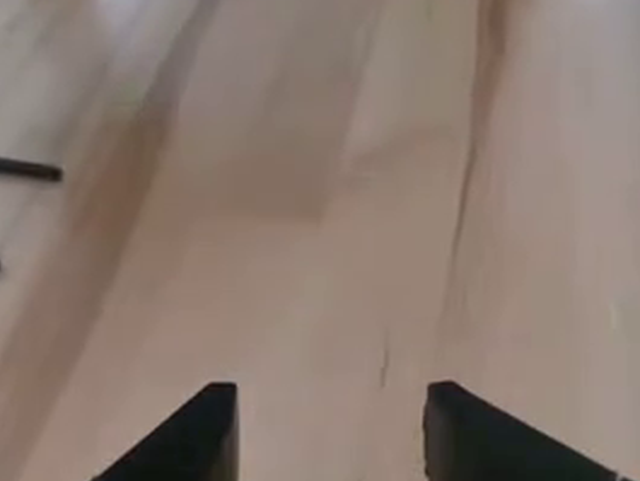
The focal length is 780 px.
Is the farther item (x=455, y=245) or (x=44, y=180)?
(x=44, y=180)

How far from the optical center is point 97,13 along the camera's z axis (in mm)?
385

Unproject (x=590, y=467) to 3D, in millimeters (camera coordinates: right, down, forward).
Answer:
(27, 23, 80)

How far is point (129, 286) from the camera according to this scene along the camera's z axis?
26.6cm

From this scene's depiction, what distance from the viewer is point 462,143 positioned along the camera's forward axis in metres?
0.30

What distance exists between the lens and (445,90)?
1.064ft

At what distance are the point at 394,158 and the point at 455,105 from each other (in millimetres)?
38

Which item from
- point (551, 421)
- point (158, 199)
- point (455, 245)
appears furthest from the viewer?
point (158, 199)

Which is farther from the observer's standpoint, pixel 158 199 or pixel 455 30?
pixel 455 30

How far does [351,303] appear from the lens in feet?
0.84

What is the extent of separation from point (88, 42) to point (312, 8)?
0.11 m

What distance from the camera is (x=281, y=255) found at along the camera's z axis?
27.1 cm

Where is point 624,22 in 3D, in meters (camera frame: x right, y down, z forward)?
(0.127, -0.091, 0.345)

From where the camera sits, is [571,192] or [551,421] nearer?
[551,421]

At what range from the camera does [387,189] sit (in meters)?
0.29

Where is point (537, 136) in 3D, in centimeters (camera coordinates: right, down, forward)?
(8.0, -3.8, 30.2)

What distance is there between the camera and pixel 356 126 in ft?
1.03

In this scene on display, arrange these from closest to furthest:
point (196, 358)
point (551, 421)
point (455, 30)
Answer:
point (551, 421), point (196, 358), point (455, 30)

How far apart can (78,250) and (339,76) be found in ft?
0.43

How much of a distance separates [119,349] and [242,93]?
0.13 m

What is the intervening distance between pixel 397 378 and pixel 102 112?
0.18m

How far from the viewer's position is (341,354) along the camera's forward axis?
0.24 m

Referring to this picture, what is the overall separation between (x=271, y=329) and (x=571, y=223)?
108mm
